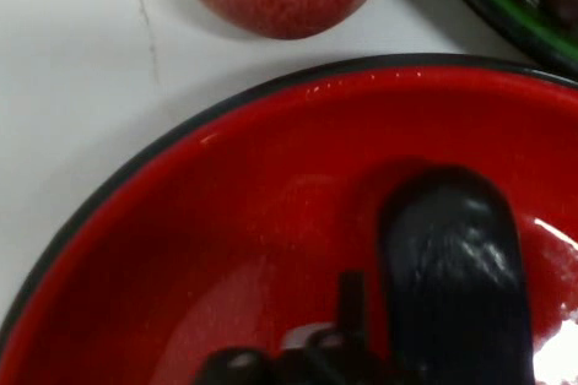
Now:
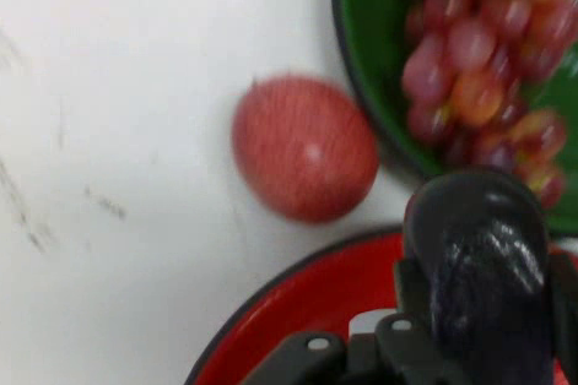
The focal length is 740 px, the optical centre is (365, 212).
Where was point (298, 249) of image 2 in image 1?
[242, 73]
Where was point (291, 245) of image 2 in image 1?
[231, 66]
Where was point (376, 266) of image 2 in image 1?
[363, 115]
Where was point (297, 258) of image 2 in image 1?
[238, 88]
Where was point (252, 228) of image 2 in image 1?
[171, 31]
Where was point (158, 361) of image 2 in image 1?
[4, 214]
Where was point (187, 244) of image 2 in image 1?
[64, 40]
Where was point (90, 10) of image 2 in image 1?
out of view
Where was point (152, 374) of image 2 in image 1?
out of view
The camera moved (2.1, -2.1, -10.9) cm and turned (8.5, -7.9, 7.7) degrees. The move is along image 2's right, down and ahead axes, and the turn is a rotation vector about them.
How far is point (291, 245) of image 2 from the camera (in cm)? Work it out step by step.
In image 1: (231, 66)
Lens distortion: small
Corrected for the turn = (231, 66) rotated by (-8.5, 7.9, -7.7) degrees = (325, 191)
Shift in y = 191 - 245 = -54 px
Pixels from centre = 191 - 212 = -21 px
Depth = (focal length * move down - pixels from centre * move ahead) / shift = (740 * (-2.1) - (-21) * (-10.9)) / (-54) = (-1554 - 228.9) / (-54) = -1782.9 / (-54) = 33.0 cm
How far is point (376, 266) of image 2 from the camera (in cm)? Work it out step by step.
In image 1: (363, 115)
Lens distortion: small
Corrected for the turn = (363, 115) rotated by (-8.5, 7.9, -7.7) degrees = (459, 219)
Shift in x = 459 - 376 = 83 px
Pixels from centre = 459 - 365 = 94 px
Depth = (focal length * move right - pixels from centre * move ahead) / shift = (740 * 2.1 - 94 * (-10.9)) / 83 = (1554 - (-1024.6)) / 83 = 2578.6 / 83 = 31.1 cm
